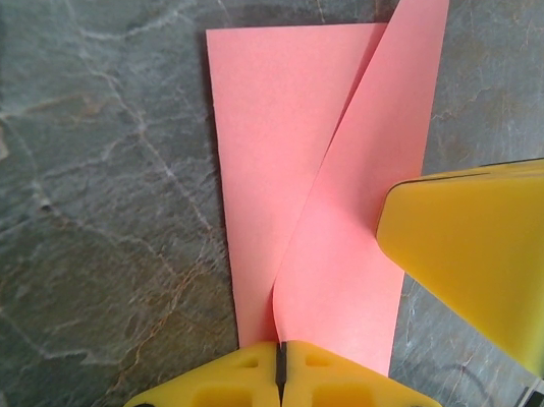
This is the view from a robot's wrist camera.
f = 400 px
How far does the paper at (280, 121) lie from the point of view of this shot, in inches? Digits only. 3.1
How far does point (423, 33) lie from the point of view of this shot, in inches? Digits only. 4.1
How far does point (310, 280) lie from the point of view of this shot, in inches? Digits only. 3.7
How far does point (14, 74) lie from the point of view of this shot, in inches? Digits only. 1.9
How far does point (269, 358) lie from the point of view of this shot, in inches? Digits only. 3.1
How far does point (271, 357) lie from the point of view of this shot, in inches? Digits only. 3.1
